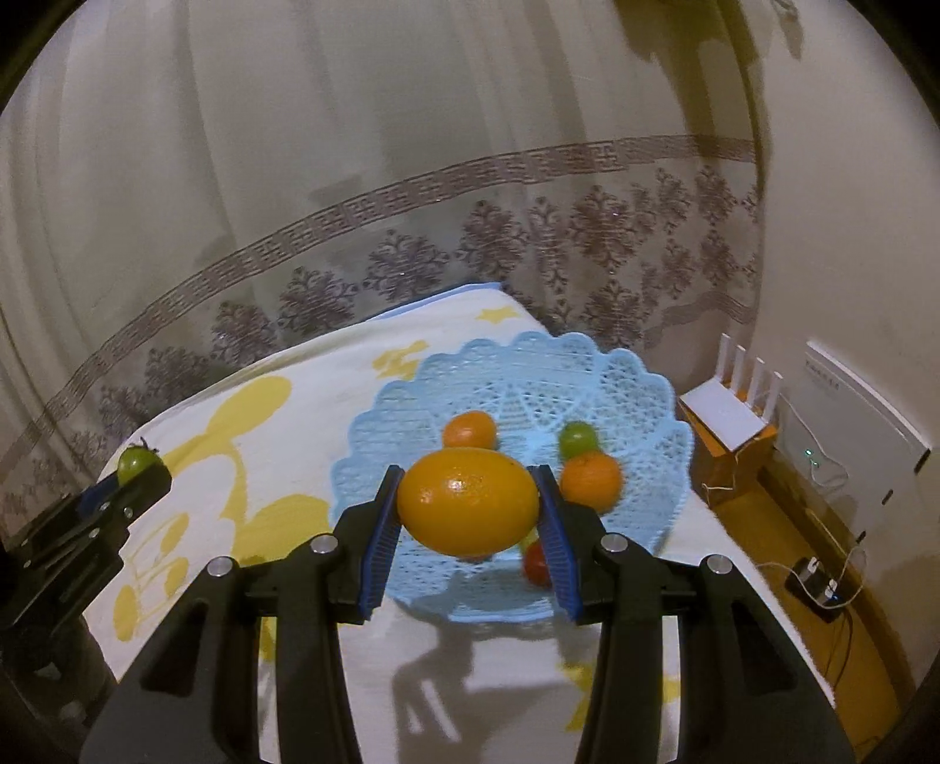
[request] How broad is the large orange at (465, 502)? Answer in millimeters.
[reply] 42 millimeters
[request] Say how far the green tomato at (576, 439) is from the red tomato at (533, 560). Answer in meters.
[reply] 0.093 meters
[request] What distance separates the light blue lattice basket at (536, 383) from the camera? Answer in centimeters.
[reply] 28.3 centimeters
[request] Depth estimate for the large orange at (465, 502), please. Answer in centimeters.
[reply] 9.5 centimeters
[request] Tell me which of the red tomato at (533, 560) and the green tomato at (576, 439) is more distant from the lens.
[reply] the green tomato
